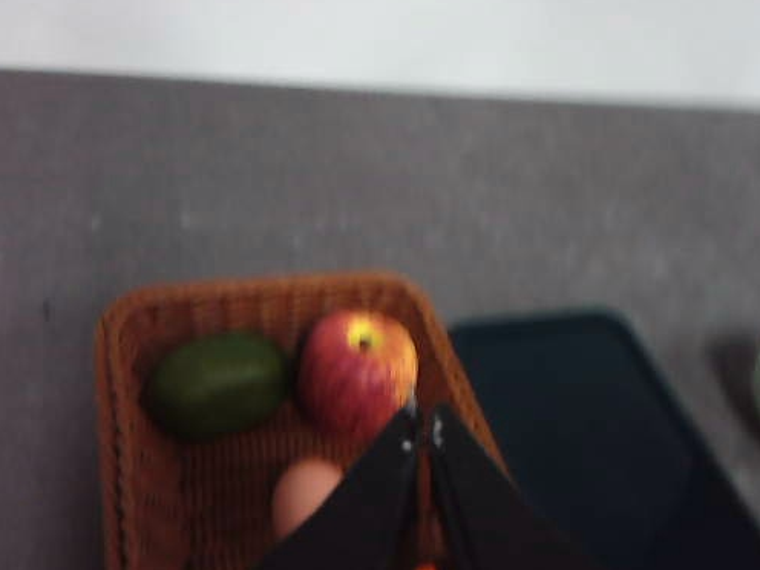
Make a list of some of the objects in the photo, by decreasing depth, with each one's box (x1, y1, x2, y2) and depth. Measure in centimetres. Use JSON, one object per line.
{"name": "red apple", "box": [297, 311, 417, 443], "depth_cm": 38.4}
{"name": "green avocado", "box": [142, 332, 290, 440], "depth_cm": 37.8}

